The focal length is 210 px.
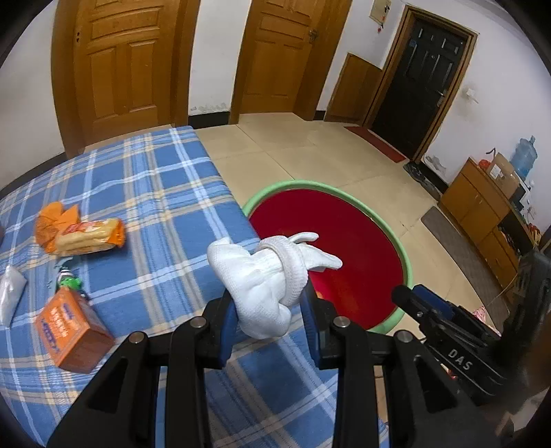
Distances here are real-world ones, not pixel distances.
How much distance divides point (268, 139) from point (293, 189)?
1374mm

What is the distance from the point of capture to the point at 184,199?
0.221m

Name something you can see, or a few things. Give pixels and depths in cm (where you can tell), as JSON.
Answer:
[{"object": "knotted cloth", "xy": [265, 283], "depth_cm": 10.4}, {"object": "small box", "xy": [71, 336]}, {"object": "tablecloth", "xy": [165, 193], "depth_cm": 22.1}, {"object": "biscuit pack", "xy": [81, 234]}]

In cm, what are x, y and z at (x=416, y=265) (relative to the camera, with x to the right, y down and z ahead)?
(82.7, 21.2, 100.7)

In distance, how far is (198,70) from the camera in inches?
42.10

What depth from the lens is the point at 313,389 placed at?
12.7 cm

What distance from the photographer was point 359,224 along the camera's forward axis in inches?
13.11

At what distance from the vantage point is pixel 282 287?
0.349ft

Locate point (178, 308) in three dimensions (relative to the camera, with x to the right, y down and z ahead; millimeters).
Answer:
(-75, 64, 149)

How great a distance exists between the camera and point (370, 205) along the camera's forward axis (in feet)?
4.121

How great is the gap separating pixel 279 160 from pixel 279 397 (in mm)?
1361

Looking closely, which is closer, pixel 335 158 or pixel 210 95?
pixel 210 95

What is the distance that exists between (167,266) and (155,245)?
0.027 m

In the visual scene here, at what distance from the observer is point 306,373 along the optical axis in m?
0.136

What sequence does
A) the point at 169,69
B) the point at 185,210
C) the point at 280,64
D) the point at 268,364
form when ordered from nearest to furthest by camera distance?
the point at 268,364
the point at 185,210
the point at 169,69
the point at 280,64

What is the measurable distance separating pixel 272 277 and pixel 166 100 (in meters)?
1.747

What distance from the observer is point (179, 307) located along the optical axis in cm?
15.0

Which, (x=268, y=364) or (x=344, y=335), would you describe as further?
(x=268, y=364)
